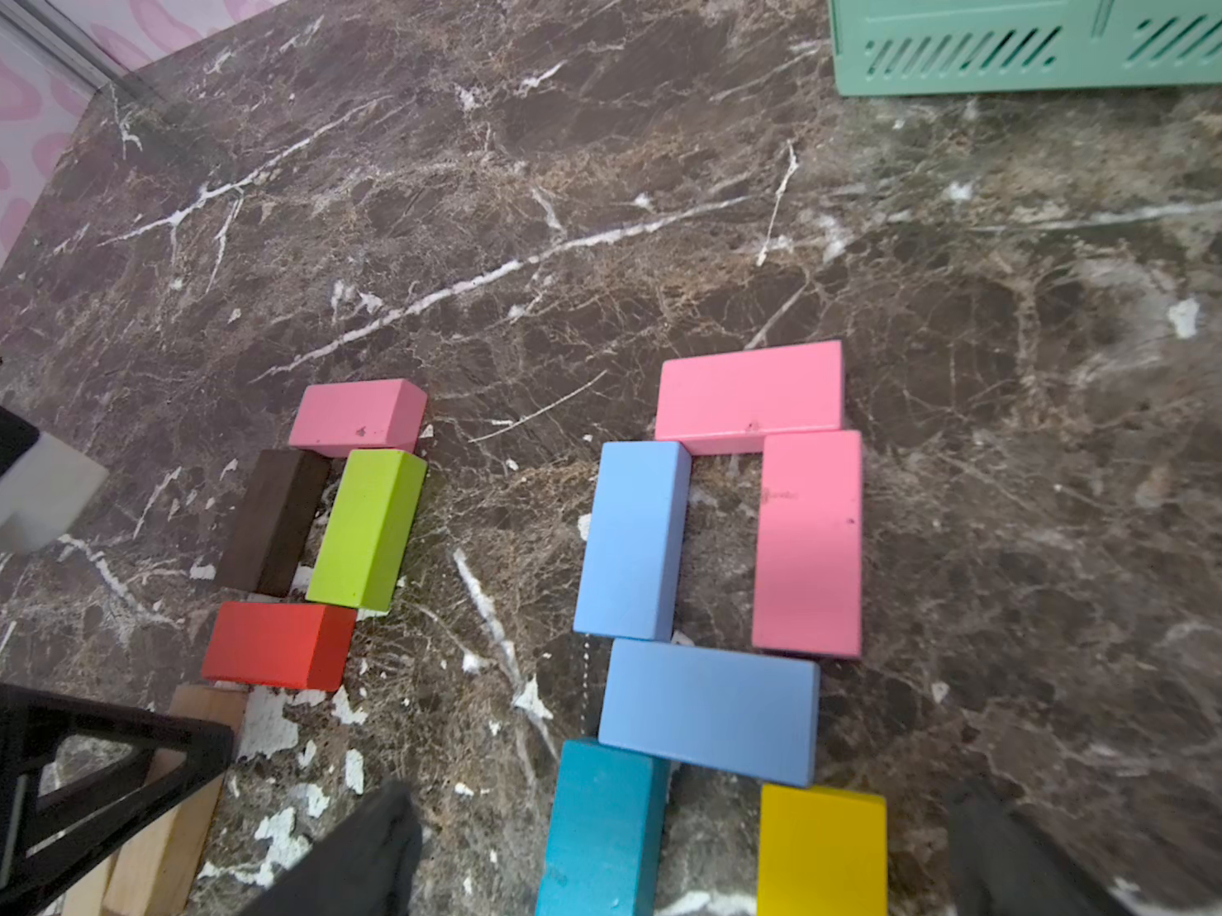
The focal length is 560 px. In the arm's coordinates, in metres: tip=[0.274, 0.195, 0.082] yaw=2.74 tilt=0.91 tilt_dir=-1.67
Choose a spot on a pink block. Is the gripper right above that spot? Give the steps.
Pink block: pixel (355, 415)
Going straight down, the gripper lands at: (758, 791)
Offset right in the picture ≈ -0.171 m
Offset up in the picture ≈ 0.133 m
Picture right, in the arm's axes = (cos(yaw), sin(yaw)) = (cos(2.74), sin(2.74)) = (-0.920, 0.391)
Picture up, in the arm's axes = (-sin(yaw), cos(yaw)) = (-0.391, -0.920)
Move = offset right × picture right + offset up × picture up = -0.171 × (-0.920, 0.391) + 0.133 × (-0.391, -0.920) = (0.105, -0.189) m
New position = tip + move = (0.274, 0.195) + (0.105, -0.189) = (0.379, 0.006) m
Distance to move = √(0.105² + (-0.189)²) = 0.216 m
Lined up (within 0.02 m)? 0.216 ≥ 0.02, so no
